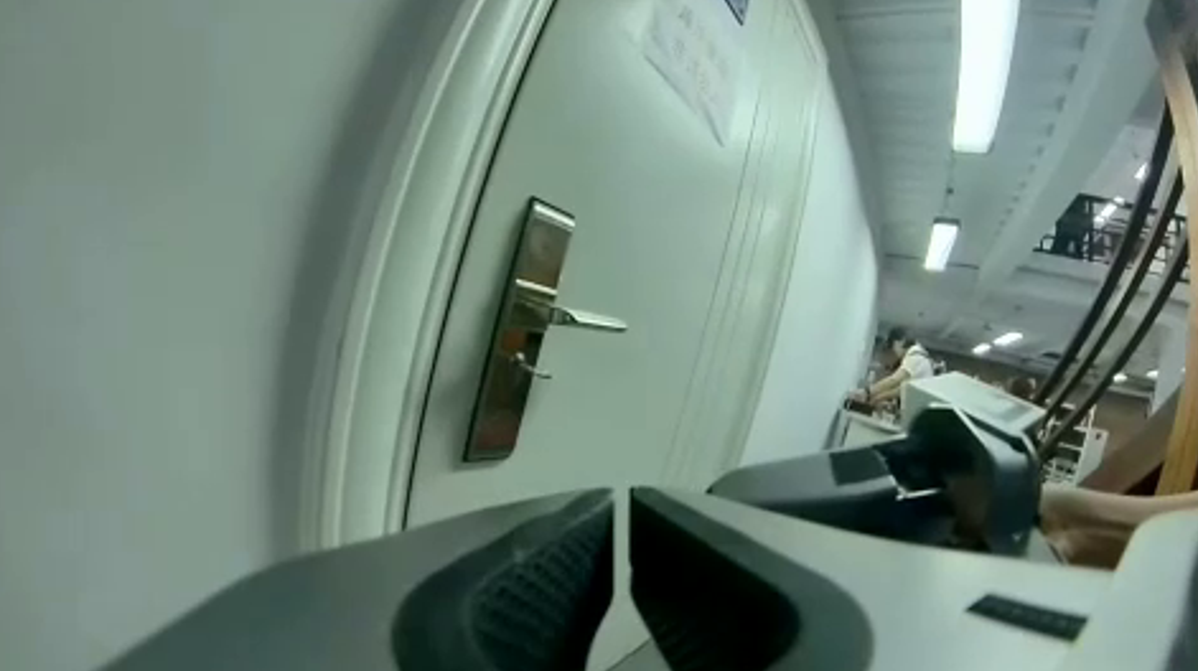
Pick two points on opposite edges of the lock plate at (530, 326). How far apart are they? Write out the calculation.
Physical size ≈ 32.4 cm
Edges: (488, 461), (553, 207)
Size in pixels = √((553 - 488)² + (461 - 207)²) = 262 px
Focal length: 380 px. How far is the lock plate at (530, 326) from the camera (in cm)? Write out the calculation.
Depth = focal length × physical size / size in pixels = 380 × 32.4 / 262 = 47.0 cm
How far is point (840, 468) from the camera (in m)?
0.137
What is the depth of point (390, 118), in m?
0.297
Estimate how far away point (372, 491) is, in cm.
33.5
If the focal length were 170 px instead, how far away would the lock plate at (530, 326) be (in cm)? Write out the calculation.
Depth = focal length × physical size / size in pixels = 170 × 32.4 / 262 = 21.0 cm
